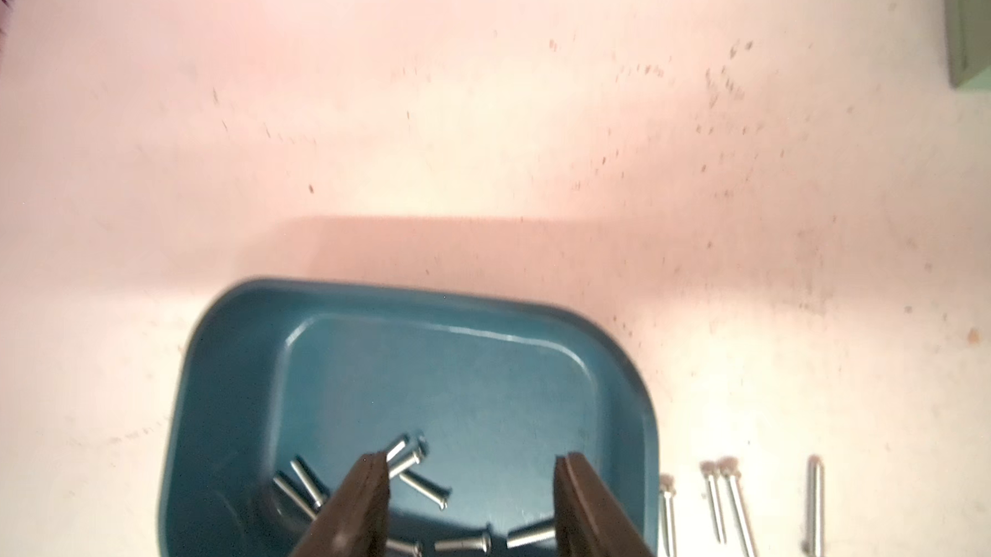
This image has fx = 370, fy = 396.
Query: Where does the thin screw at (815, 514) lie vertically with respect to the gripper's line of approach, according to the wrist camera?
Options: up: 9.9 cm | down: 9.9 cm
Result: down: 9.9 cm
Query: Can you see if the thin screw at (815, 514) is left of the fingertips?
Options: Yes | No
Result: No
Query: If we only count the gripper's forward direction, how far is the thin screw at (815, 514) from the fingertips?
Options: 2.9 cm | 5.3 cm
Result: 5.3 cm
